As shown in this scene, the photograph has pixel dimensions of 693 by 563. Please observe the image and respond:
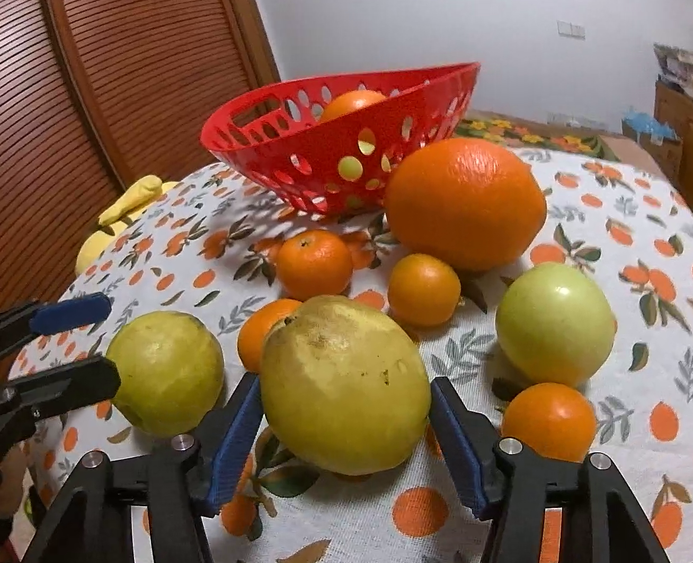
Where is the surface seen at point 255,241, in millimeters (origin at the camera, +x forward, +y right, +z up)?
(265, -76, 34)

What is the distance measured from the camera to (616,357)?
0.384 ft

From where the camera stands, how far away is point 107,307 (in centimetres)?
16.3

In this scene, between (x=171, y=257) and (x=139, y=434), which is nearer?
(x=139, y=434)

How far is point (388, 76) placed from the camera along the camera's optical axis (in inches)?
12.17

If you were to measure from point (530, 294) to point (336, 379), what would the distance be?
7.9 cm

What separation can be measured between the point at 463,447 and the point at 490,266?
0.10m

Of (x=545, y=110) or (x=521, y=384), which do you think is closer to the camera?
(x=521, y=384)

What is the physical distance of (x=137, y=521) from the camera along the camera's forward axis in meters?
0.11

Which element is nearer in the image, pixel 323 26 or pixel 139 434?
pixel 139 434

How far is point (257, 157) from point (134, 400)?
149mm

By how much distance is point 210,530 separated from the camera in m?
0.10

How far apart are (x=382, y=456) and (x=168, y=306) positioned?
210mm

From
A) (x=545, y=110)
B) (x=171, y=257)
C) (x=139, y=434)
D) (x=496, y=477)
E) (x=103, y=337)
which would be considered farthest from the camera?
(x=545, y=110)

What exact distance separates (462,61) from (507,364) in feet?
6.76

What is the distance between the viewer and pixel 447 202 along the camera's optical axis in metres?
0.14

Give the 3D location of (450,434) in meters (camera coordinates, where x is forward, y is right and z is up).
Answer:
(0.086, 0.031, -0.045)

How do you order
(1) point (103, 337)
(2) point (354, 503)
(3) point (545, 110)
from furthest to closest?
(3) point (545, 110)
(1) point (103, 337)
(2) point (354, 503)

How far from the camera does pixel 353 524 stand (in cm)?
10.0

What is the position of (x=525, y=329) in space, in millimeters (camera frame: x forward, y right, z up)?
(107, 66, -17)

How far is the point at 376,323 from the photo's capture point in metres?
0.10

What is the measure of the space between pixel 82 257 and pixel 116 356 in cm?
64.6

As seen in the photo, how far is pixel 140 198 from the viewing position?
65.6cm
